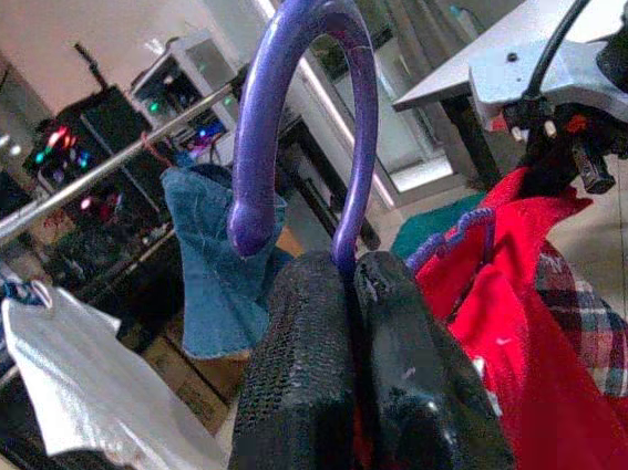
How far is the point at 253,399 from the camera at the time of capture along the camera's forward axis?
62 mm

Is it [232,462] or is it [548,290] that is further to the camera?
[548,290]

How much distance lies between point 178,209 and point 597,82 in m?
0.677

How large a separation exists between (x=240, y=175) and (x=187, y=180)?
0.773 meters

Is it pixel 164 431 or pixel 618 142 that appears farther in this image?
pixel 164 431

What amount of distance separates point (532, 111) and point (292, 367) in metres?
0.214

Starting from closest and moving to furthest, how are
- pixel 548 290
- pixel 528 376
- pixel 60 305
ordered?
pixel 528 376 → pixel 548 290 → pixel 60 305

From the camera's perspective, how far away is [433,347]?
0.064m

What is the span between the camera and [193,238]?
30.29 inches

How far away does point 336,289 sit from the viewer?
7.7 centimetres

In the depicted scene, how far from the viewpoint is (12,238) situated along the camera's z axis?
73.0cm

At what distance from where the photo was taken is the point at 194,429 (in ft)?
2.833

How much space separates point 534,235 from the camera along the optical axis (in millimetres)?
217

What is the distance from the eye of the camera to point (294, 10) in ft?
0.228

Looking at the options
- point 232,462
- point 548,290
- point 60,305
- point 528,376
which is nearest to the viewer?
point 232,462

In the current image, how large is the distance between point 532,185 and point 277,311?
0.248 metres

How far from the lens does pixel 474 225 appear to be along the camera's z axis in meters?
0.215

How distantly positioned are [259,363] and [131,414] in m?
0.799

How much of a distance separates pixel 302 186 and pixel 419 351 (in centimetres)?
98.6

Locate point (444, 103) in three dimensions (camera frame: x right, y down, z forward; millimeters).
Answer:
(208, -209, 720)

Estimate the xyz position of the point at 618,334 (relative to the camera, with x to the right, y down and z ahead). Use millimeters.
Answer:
(163, 54, 240)

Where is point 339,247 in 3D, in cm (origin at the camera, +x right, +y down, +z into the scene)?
(0.5, 0.3, 9.0)

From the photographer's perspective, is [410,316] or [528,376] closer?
[410,316]
